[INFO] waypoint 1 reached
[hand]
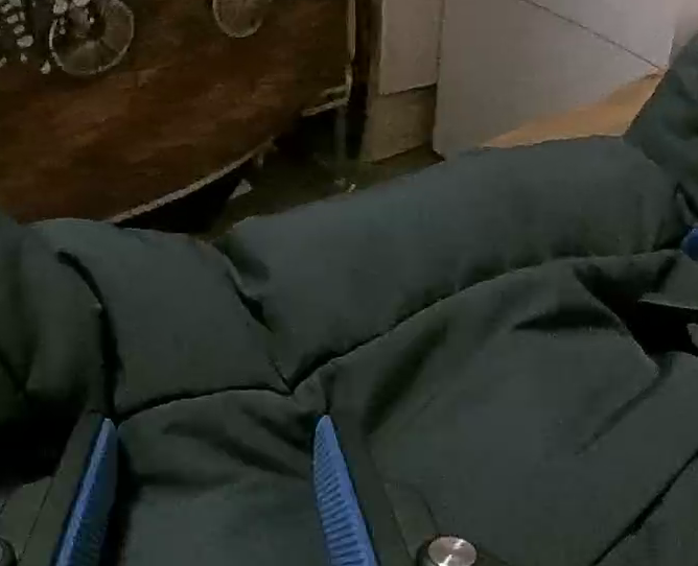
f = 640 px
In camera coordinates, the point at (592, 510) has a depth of 0.11 metres.
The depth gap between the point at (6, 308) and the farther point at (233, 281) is 0.03 metres.
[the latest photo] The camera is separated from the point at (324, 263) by 0.15 metres.
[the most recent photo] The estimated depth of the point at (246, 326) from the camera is 0.14 metres.
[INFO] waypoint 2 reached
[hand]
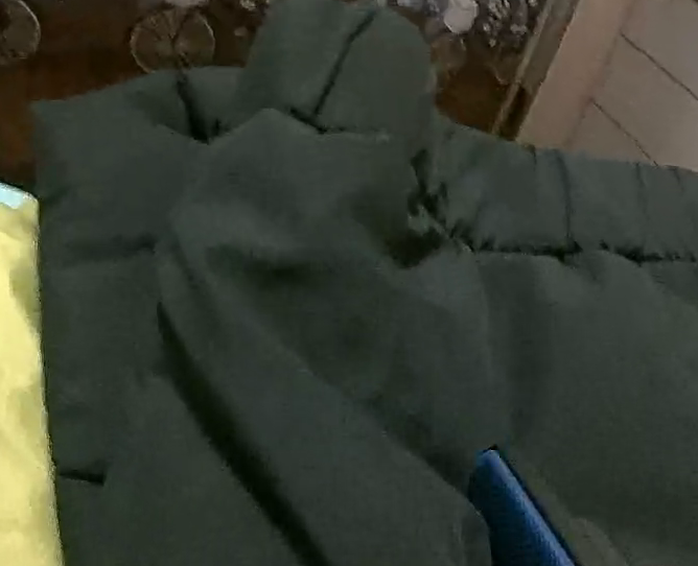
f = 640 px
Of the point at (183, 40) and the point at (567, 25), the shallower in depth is the point at (183, 40).
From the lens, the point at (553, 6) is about 0.91 metres away.
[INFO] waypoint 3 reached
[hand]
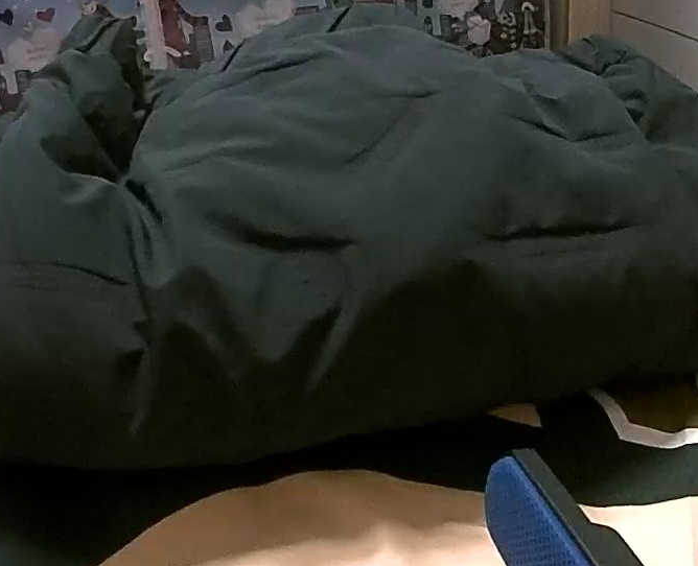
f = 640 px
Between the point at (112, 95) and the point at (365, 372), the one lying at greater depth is the point at (112, 95).
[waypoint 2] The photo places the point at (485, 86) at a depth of 0.94 metres.
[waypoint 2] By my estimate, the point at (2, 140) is 0.63 metres from the camera.
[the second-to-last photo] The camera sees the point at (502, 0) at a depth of 0.82 metres.
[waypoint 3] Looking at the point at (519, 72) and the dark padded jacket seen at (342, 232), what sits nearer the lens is the dark padded jacket seen at (342, 232).
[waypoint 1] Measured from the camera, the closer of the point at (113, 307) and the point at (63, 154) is the point at (113, 307).
